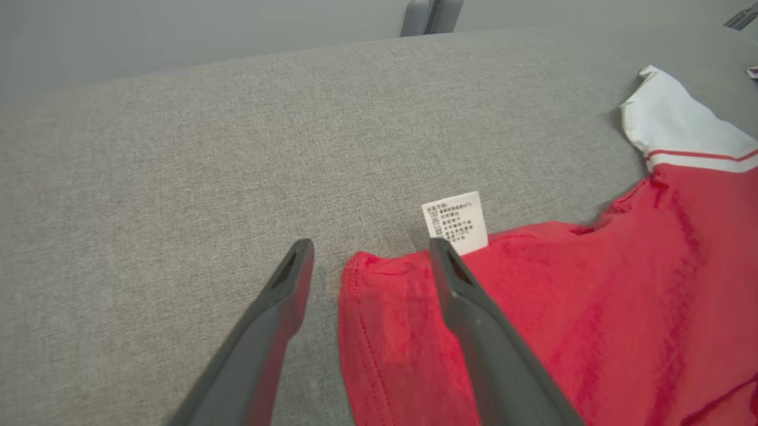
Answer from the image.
Prompt: In relation to the label, is the garment @ column 625, row 293 right or left in the image?
Response: Right

Prompt: With the label as the fixed target, is the garment @ column 625, row 293 moved down or up in the image?
Response: Up

Prompt: Robot gripper fingers open to 11 mm: is the label too wide to fit between them?
Response: Yes

